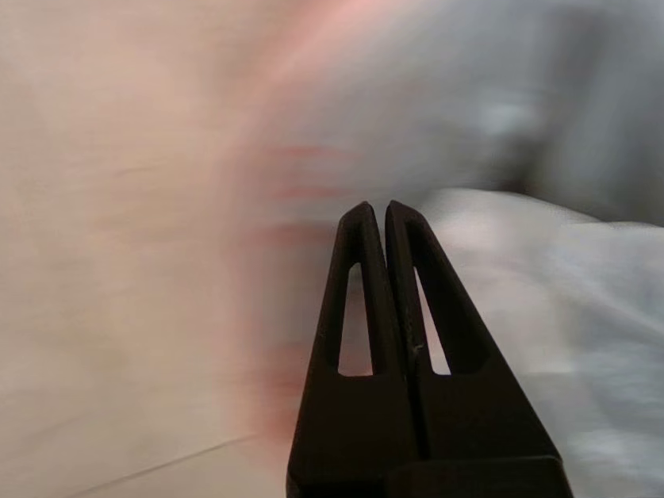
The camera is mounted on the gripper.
Is the spot at pixel (189, 469) out past 700 millimetres from the camera? Reply YES or NO. -> NO.
How far off is the spot at pixel (251, 225) from the spot at pixel (8, 292) (millimetres)? -> ~211 millimetres.
Based on this photo, what's the distance between the spot at pixel (28, 231) and the spot at pixel (240, 131) (millimetres)? -> ~197 millimetres.
How far would I have to move to get from the spot at pixel (60, 312) to the spot at pixel (9, 200) in a straight line (millimetres)? -> ~102 millimetres.
